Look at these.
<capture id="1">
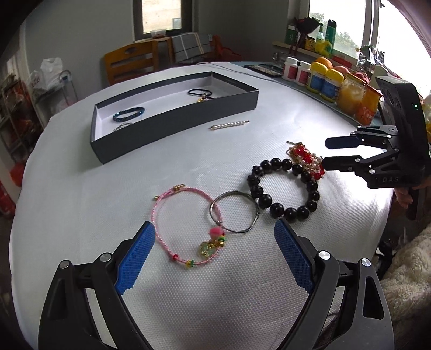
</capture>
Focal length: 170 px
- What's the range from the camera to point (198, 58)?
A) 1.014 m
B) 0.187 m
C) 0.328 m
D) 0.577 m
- A
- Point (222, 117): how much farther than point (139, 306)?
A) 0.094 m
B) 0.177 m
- B
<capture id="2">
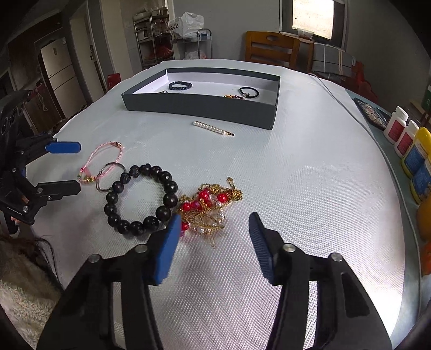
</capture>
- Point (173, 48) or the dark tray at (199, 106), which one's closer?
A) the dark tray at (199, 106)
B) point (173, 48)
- A
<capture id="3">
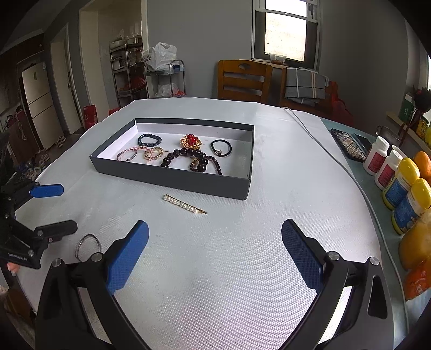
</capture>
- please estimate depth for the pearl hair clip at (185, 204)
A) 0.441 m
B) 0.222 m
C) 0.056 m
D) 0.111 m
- B
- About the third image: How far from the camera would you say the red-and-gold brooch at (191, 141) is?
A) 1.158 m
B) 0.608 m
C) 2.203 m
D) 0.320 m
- D
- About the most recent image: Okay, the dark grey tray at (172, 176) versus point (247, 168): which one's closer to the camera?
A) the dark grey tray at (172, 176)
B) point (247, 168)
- A
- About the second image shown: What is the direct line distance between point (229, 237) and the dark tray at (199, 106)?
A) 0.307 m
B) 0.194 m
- B
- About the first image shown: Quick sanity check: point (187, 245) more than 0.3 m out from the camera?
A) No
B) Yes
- A
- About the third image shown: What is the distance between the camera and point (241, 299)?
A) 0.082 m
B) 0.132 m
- B
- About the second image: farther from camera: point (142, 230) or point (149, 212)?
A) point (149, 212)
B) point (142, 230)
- A
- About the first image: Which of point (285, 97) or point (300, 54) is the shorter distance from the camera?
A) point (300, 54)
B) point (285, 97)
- B
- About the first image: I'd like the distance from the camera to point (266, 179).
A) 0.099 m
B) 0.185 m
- B
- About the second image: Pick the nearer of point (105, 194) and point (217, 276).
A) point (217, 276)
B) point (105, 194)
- A
